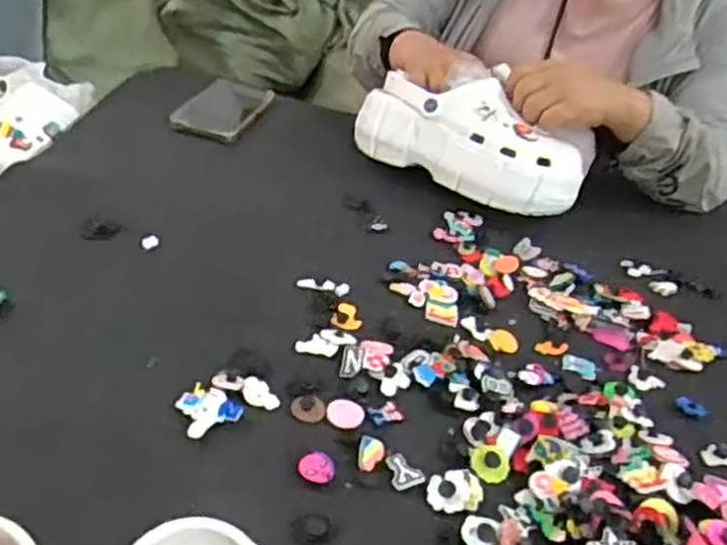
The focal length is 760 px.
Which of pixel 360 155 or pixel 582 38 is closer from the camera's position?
pixel 360 155

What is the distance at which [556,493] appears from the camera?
505 millimetres

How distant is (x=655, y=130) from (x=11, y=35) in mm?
1059

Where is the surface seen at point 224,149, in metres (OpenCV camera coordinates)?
(-0.154, -0.136, 0.845)

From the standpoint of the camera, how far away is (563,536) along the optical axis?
0.482 metres

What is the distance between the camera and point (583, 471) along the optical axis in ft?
1.750

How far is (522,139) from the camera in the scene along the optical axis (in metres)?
0.790

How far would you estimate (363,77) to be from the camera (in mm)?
1052

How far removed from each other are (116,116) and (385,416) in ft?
1.665

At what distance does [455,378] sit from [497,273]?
0.171 metres

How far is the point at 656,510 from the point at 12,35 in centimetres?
126.1

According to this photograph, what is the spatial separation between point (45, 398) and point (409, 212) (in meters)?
0.419

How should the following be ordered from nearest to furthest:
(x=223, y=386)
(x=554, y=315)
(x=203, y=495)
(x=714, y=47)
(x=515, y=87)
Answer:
(x=203, y=495)
(x=223, y=386)
(x=554, y=315)
(x=515, y=87)
(x=714, y=47)

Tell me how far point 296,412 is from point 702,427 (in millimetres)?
325

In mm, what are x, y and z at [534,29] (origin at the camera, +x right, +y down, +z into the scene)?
(222, -316, 996)

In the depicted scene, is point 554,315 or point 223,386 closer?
point 223,386

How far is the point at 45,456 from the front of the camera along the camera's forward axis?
47.1cm

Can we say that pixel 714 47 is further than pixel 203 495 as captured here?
Yes

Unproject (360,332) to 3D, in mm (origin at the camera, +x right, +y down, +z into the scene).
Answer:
(-3, 49, 629)

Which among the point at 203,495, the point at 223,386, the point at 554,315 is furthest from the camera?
the point at 554,315

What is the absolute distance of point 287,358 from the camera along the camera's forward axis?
0.586 m

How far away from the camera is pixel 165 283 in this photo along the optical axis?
626mm

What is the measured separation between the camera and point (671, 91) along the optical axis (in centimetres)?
98.1
